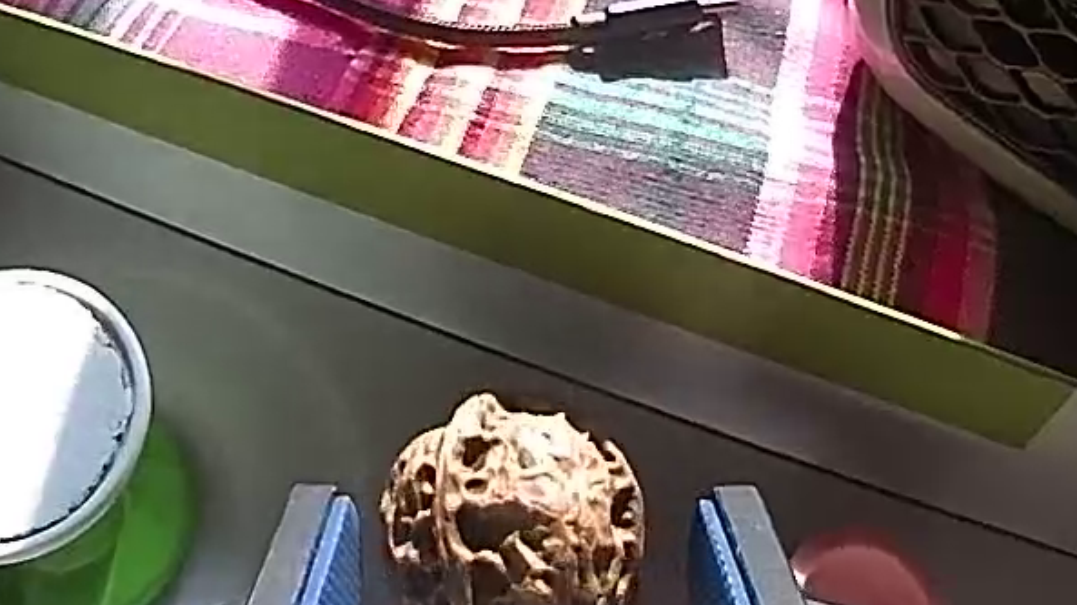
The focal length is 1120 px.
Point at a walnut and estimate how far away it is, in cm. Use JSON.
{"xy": [505, 515], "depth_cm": 10.5}
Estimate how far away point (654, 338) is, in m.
0.13
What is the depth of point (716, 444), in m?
0.14
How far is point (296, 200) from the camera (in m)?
0.14
